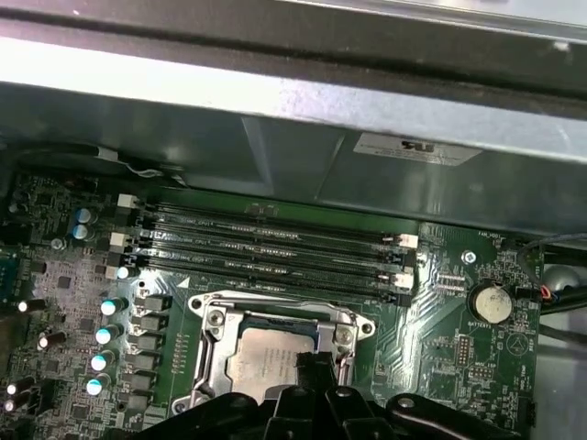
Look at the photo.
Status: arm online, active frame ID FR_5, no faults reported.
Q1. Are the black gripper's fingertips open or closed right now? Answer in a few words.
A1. They look closed

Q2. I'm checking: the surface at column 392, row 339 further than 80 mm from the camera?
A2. Yes.

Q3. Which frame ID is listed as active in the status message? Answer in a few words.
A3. FR_5

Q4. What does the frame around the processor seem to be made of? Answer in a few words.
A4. Shiny silver metal

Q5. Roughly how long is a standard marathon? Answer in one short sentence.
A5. A marathon is about 42.2 kilometres long.

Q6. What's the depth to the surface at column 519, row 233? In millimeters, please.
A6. 195 mm.

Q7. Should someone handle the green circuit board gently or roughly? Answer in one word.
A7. Gently

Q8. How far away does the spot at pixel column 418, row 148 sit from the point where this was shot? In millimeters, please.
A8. 96 mm.

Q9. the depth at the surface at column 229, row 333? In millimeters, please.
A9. 194 mm.

